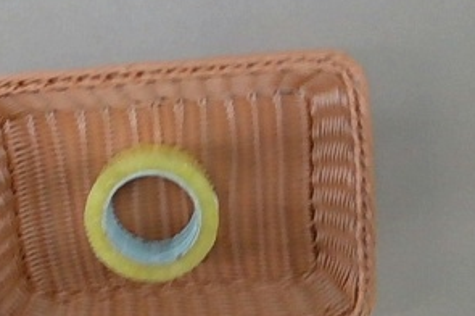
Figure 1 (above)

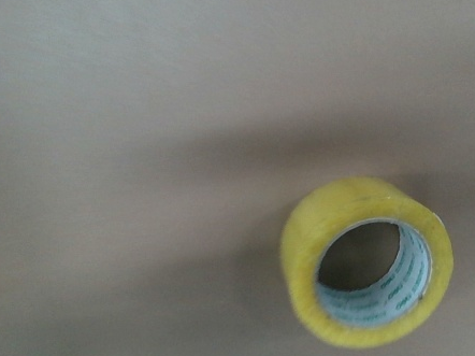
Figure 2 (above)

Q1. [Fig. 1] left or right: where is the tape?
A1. left

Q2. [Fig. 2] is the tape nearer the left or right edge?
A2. right

